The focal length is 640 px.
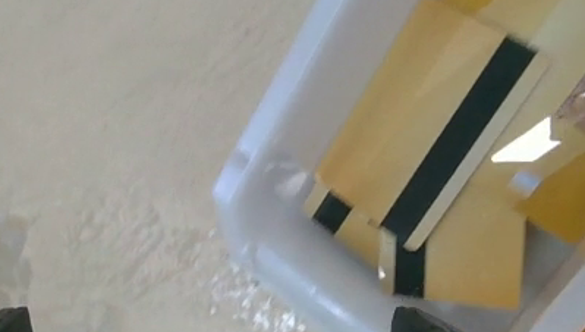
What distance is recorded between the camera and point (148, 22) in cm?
33.3

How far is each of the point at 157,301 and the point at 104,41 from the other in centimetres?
14.5

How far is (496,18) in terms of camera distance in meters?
0.246

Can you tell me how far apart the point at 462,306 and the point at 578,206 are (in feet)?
0.189

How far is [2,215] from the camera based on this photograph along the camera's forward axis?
388mm

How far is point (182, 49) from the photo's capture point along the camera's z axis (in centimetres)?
32.5

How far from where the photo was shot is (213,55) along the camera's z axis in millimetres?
318

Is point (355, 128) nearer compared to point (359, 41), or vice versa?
point (359, 41)

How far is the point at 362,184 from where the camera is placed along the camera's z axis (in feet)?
0.881

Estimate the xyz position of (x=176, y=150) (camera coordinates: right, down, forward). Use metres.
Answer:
(-0.061, -0.008, 0.330)

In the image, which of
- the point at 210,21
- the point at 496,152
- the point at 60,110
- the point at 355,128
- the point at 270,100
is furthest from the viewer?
the point at 60,110

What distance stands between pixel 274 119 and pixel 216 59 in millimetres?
111

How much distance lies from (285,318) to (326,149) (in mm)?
90

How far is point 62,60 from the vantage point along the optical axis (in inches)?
14.18

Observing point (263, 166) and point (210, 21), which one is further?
point (210, 21)

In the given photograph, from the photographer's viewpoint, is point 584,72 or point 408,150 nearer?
point 584,72

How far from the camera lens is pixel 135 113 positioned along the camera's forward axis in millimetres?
340

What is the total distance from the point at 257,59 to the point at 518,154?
0.127 metres

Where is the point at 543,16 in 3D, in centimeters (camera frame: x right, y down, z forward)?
(8.7, -5.2, 24.0)

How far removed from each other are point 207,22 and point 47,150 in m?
0.130

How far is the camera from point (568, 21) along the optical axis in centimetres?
23.7

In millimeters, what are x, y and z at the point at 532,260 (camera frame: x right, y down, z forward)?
(90, 36, 252)

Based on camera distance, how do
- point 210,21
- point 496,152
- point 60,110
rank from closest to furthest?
point 496,152
point 210,21
point 60,110
